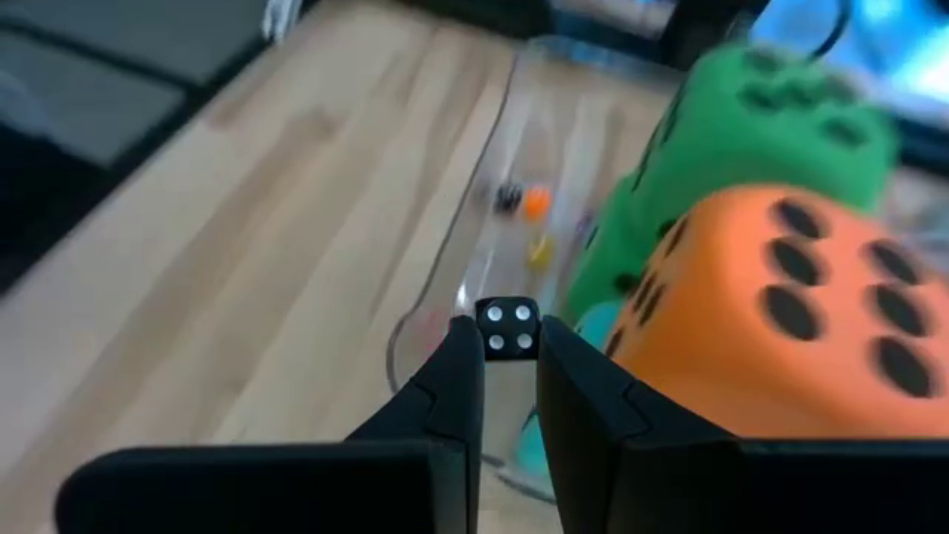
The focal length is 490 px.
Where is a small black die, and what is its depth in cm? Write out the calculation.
Pixel: (506, 313)
Edge pixels: (508, 297), (508, 359)
Size in pixels = 359 − 297 = 62 px
Actual size ≈ 1.4 cm
Distance from the camera = focal length × actual size / size in pixels = 490 × 1.4 / 62 = 11.1 cm
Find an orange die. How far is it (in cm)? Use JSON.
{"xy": [779, 328], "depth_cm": 11.9}
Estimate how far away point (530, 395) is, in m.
0.273
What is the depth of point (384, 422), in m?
0.063
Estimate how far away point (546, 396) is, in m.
0.090
